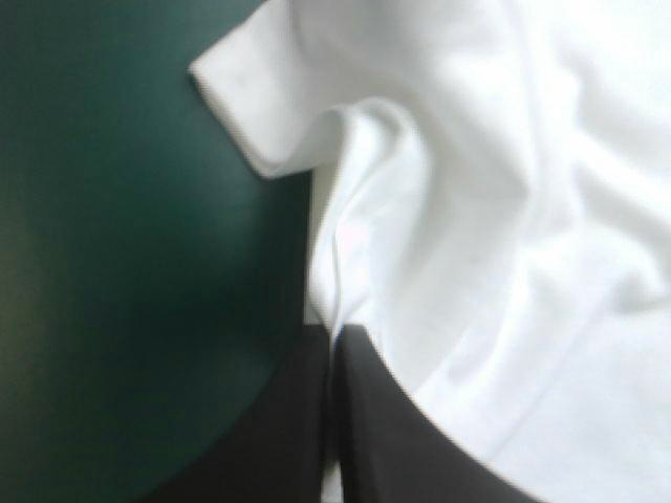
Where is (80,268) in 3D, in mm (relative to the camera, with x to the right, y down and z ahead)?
(-73, 12, 151)

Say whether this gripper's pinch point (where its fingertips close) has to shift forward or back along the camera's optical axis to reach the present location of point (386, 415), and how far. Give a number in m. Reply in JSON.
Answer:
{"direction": "back", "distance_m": 0.041}

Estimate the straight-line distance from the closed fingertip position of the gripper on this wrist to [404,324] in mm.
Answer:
62

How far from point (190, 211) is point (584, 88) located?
5.86 inches

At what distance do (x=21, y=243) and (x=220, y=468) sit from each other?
0.11m

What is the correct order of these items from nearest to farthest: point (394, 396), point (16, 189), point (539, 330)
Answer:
point (394, 396)
point (16, 189)
point (539, 330)

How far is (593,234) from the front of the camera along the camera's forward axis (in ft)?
0.67

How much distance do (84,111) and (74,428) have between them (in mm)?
93

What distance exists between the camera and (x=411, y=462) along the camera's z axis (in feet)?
0.22

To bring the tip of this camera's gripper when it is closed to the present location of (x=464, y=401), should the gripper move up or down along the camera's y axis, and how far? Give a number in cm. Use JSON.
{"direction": "down", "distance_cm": 3.2}

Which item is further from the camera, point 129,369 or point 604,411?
point 604,411

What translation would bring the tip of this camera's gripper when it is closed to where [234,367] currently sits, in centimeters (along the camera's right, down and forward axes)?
(-3.2, 1.4, 4.6)

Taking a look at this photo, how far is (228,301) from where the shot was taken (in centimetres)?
16.3

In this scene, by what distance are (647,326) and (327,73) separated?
0.558ft

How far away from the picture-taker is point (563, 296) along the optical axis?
0.656 feet

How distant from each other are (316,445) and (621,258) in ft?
0.59

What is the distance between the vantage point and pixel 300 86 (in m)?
0.16

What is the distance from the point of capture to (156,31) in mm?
149

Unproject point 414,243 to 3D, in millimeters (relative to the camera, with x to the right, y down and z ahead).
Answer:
(28, 6, 176)

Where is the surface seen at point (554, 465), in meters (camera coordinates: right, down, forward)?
(0.088, 0.095, 0.208)

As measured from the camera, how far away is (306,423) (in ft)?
0.25

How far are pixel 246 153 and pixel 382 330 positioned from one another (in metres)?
0.07

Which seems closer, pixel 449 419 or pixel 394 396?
pixel 394 396

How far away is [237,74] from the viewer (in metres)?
0.15

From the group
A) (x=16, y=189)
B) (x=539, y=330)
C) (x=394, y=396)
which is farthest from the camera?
(x=539, y=330)

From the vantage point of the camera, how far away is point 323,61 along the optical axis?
15.7 centimetres

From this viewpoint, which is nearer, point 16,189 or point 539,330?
point 16,189
